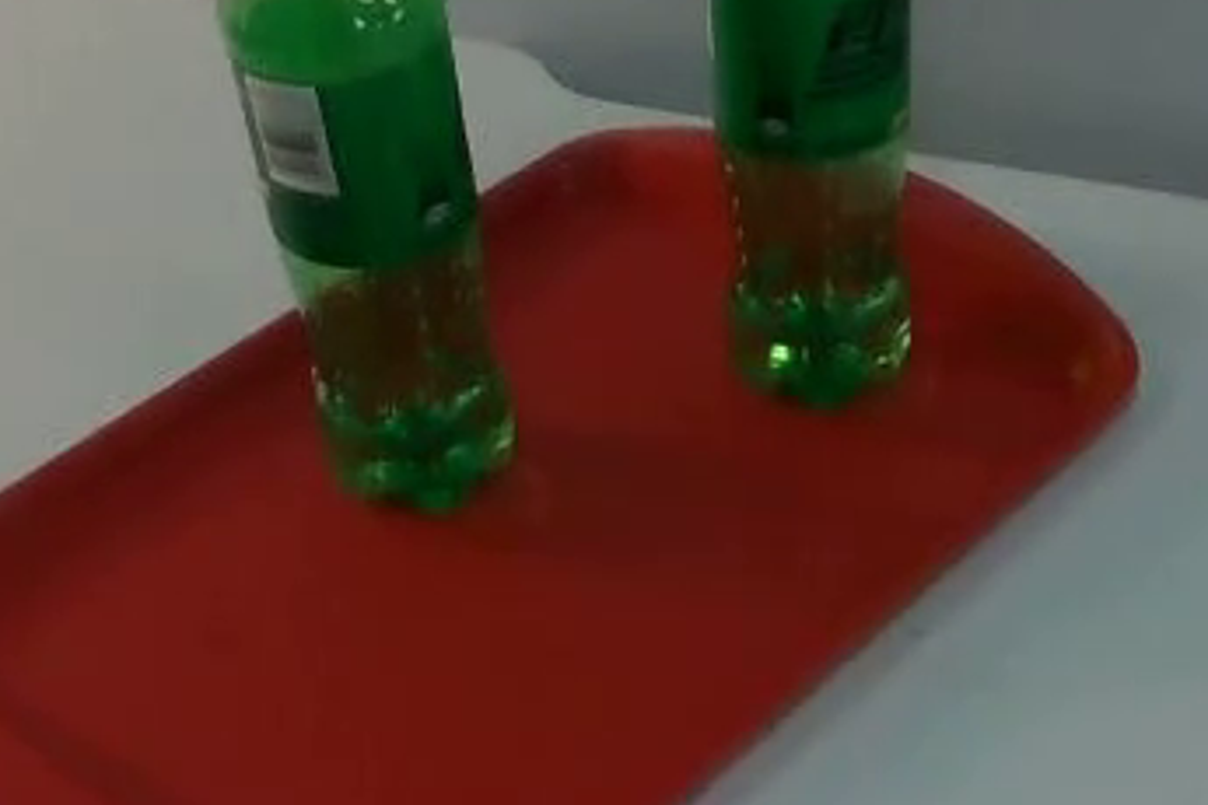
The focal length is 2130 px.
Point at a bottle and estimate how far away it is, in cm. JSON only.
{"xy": [330, 5], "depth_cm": 56.5}
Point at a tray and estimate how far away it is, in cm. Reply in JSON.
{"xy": [348, 740], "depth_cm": 60.8}
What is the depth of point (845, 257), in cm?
67.3
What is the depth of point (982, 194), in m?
0.804
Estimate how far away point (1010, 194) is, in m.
0.802
